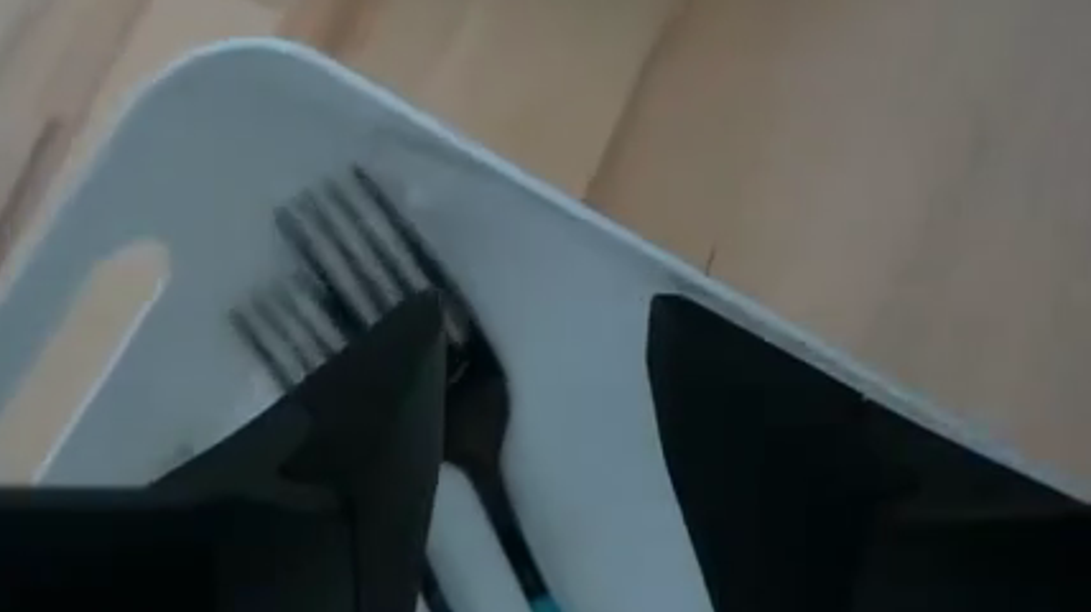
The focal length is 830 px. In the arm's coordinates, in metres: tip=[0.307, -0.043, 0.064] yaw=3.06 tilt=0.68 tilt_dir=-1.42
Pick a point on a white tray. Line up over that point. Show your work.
White tray: pixel (572, 286)
Going straight down, the gripper lands at: (595, 387)
Gap right in the picture ≈ -0.005 m
Gap up in the picture ≈ 0.023 m
Picture right, in the arm's axes = (cos(yaw), sin(yaw)) = (cos(3.06), sin(3.06)) = (-0.997, 0.082)
Picture up, in the arm's axes = (-sin(yaw), cos(yaw)) = (-0.082, -0.997)
Move = gap right × picture right + gap up × picture up = -0.005 × (-0.997, 0.082) + 0.023 × (-0.082, -0.997) = (0.003, -0.023) m
Target = tip + move = (0.307, -0.043) + (0.003, -0.023) = (0.310, -0.066) m
Length of the move = √(0.003² + (-0.023)²) = 0.023 m
Lined up to begin with (within 0.02 m)? 0.023 ≥ 0.02, so no
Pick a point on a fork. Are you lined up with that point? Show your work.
Fork: pixel (358, 266)
Going straight down, the gripper lands at: (595, 387)
Gap right in the picture ≈ -0.053 m
Gap up in the picture ≈ 0.028 m
Picture right, in the arm's axes = (cos(yaw), sin(yaw)) = (cos(3.06), sin(3.06)) = (-0.997, 0.082)
Picture up, in the arm's axes = (-sin(yaw), cos(yaw)) = (-0.082, -0.997)
Move = gap right × picture right + gap up × picture up = -0.053 × (-0.997, 0.082) + 0.028 × (-0.082, -0.997) = (0.051, -0.032) m
Target = tip + move = (0.307, -0.043) + (0.051, -0.032) = (0.358, -0.075) m
Length of the move = √(0.051² + (-0.032)²) = 0.060 m
Lined up (within 0.02 m)? 0.060 ≥ 0.02, so no
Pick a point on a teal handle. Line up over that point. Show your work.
Teal handle: pixel (544, 608)
Going straight down, the gripper lands at: (595, 387)
Gap right in the picture ≈ -0.012 m
Gap up in the picture ≈ -0.044 m
Picture right, in the arm's axes = (cos(yaw), sin(yaw)) = (cos(3.06), sin(3.06)) = (-0.997, 0.082)
Picture up, in the arm's axes = (-sin(yaw), cos(yaw)) = (-0.082, -0.997)
Move = gap right × picture right + gap up × picture up = -0.012 × (-0.997, 0.082) + (-0.044) × (-0.082, -0.997) = (0.016, 0.043) m
Target = tip + move = (0.307, -0.043) + (0.016, 0.043) = (0.323, 0.000) m
Length of the move = √(0.016² + 0.043²) = 0.046 m
Lined up to begin with (within 0.02 m)? 0.046 ≥ 0.02, so no
